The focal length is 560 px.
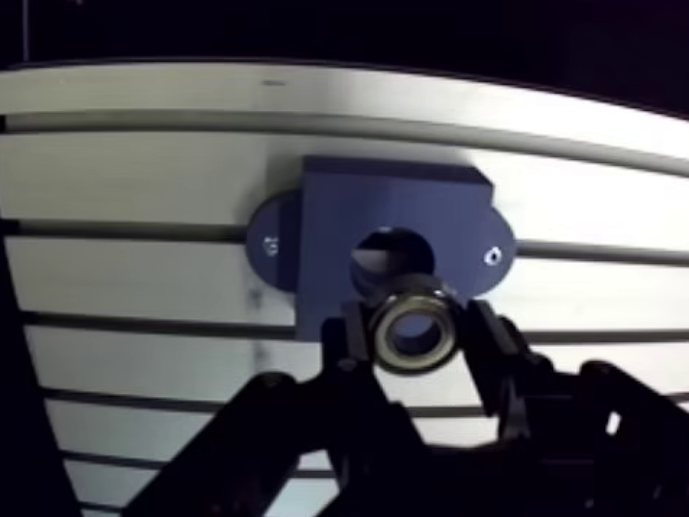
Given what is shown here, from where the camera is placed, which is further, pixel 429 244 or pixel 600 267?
pixel 600 267

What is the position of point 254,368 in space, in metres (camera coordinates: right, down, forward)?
(-0.044, 0.055, 0.271)

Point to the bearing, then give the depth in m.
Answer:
[413, 329], 0.183 m

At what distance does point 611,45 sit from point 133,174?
8.59 inches

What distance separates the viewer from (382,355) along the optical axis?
0.579 ft

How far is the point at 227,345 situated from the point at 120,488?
0.453ft

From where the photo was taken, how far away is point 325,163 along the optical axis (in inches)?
8.46

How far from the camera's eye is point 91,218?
229mm

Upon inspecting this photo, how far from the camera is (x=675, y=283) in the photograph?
0.887 ft

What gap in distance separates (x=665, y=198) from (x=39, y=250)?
0.308 metres

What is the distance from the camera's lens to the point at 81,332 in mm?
255

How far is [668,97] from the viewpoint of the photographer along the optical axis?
0.746 ft

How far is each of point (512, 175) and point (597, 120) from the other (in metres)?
0.049

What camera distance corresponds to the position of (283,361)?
0.270 m

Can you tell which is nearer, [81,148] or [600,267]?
[81,148]

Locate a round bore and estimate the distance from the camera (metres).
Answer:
(393,254), 0.240 metres

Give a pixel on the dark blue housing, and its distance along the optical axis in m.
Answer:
[331,223], 0.213 m

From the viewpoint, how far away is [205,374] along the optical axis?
0.271 metres

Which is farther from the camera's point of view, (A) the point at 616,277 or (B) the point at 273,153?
(A) the point at 616,277

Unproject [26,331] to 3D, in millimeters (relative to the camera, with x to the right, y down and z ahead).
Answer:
(-164, 37, 251)
